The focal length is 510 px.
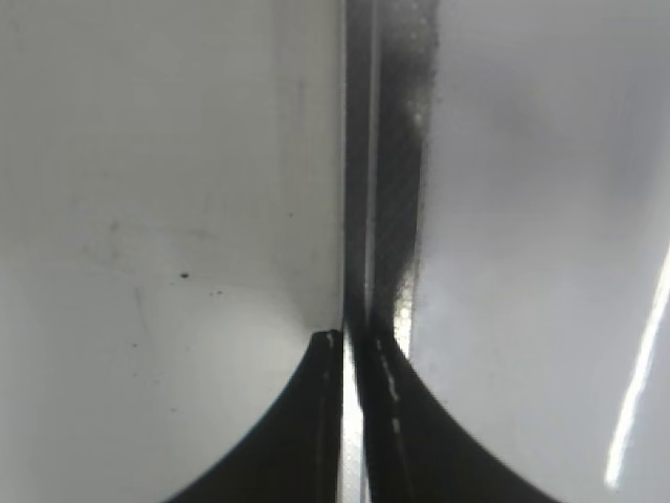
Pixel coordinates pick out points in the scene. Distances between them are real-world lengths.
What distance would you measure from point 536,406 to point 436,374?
0.093 ft

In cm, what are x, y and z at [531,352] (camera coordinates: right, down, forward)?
(4.8, 2.9, 12.6)

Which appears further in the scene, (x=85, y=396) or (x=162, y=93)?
(x=85, y=396)

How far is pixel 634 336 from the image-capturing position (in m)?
0.125

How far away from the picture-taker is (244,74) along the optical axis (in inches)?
3.92

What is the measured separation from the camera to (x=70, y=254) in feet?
0.367

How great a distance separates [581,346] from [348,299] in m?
0.058

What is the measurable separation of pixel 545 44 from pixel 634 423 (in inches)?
4.00

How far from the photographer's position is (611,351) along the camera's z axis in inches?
5.00

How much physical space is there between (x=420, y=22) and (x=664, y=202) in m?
0.066

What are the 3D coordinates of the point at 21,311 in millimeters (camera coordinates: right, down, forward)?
(-71, 17, 117)

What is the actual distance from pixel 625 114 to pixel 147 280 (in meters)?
0.106

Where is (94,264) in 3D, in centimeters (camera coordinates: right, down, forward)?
(-5.2, 0.7, 11.3)

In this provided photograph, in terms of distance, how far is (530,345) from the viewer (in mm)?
125

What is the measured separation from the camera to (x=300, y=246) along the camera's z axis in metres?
0.115

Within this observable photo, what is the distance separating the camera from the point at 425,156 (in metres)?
0.107

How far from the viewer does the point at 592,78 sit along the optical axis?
10.1 centimetres

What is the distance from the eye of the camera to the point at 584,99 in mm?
103

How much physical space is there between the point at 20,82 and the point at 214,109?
36mm

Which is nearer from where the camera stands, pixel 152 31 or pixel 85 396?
pixel 152 31
